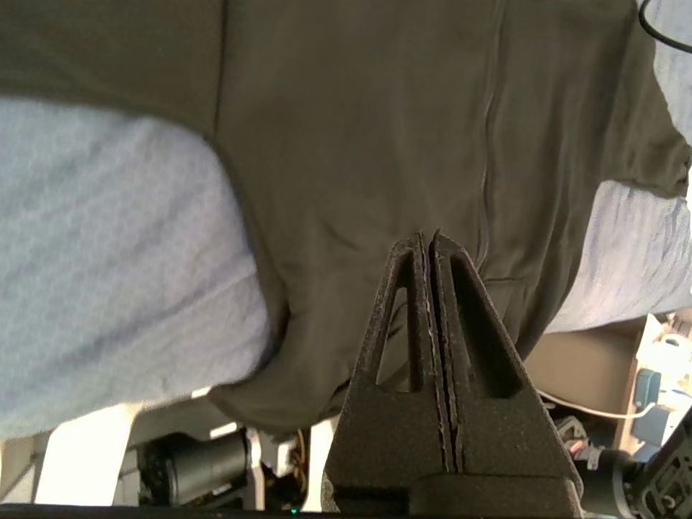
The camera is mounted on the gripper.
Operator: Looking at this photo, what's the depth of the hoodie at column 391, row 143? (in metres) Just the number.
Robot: 0.348
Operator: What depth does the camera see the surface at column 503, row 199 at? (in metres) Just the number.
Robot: 0.465
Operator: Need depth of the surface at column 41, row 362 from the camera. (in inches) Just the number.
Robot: 10.0
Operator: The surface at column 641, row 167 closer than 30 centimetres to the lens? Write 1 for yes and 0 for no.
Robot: 0
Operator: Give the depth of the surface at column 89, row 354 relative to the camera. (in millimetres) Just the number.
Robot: 267
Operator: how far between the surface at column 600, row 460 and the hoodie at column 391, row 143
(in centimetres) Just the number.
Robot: 52.1
